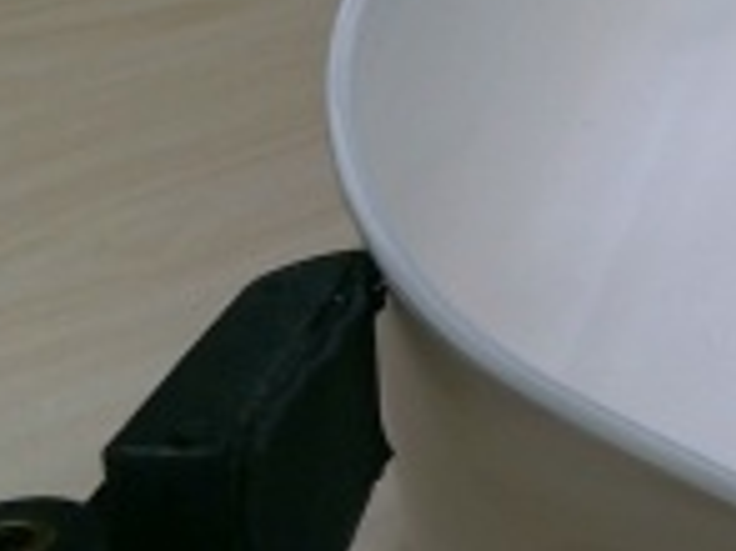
Estimate the distance from the camera to the spot at (317, 338).
3.5 inches

Compute the depth of the spot at (703, 112) in camera coordinates.
10.5 inches

Find the depth of the spot at (603, 338).
9.3 inches

Let me know the depth of the spot at (102, 323).
10.1 inches

Please verify whether the lens is less than 4 inches from the spot at (82, 328). (yes/no)
No

For this image, determine the depth of the spot at (733, 57).
10.8 inches

The spot at (122, 413) is how far from the camera?
9.7 inches

